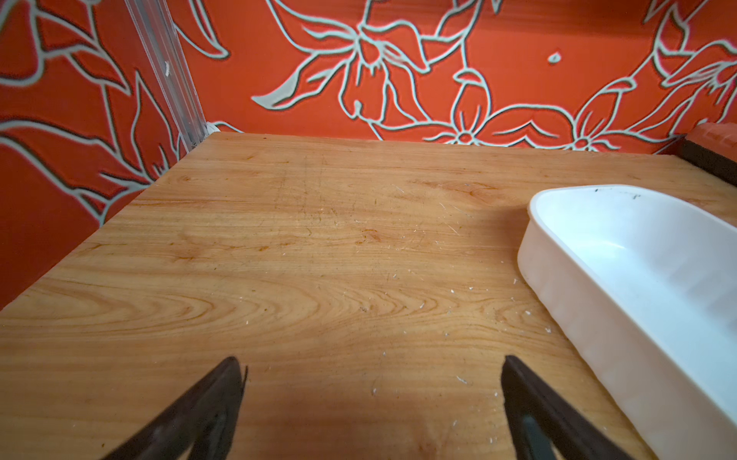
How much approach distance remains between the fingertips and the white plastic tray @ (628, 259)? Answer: roughly 16.3 centimeters
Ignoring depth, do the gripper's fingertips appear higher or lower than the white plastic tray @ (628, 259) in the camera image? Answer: lower
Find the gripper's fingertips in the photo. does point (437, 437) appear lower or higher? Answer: lower
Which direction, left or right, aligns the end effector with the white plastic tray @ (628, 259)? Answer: right
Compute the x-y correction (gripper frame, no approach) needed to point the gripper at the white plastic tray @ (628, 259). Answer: right by 26.8 centimeters / down by 6.7 centimeters
